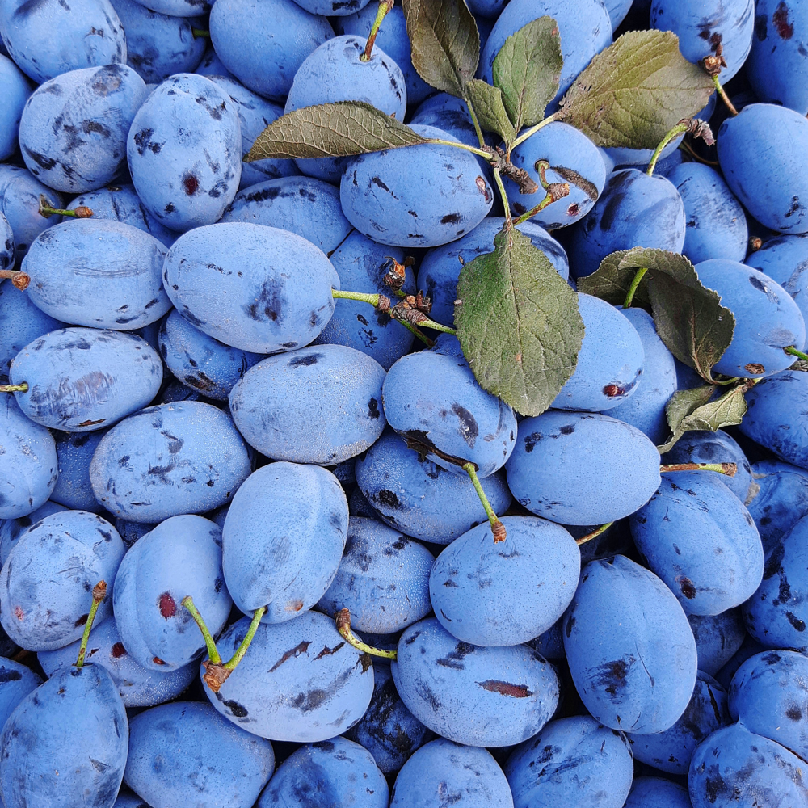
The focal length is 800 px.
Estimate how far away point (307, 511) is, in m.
0.183
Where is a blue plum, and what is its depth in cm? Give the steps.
Pixel: (629, 647)
Opposite edges: (604, 560), (653, 731)
Apparent size = √((653 - 604)² + (731 - 560)²) = 178 px
Actual size ≈ 4.3 cm
Distance = focal length × actual size / apparent size = 800 × 4.3 / 178 = 19.3 cm
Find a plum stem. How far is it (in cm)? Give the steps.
Pixel: (90, 620)
Opposite edges: (77, 667), (102, 581)
Apparent size = √((102 - 77)² + (667 - 581)²) = 90 px
Actual size ≈ 2.1 cm
Distance = focal length × actual size / apparent size = 800 × 2.1 / 90 = 18.7 cm
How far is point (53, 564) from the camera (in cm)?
18.8
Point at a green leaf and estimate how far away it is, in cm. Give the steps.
Pixel: (518, 323)
Opposite edges: (500, 231), (537, 414)
Apparent size = √((537 - 500)² + (414 - 231)²) = 187 px
Actual size ≈ 4.5 cm
Distance = focal length × actual size / apparent size = 800 × 4.5 / 187 = 19.3 cm
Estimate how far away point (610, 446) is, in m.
0.191
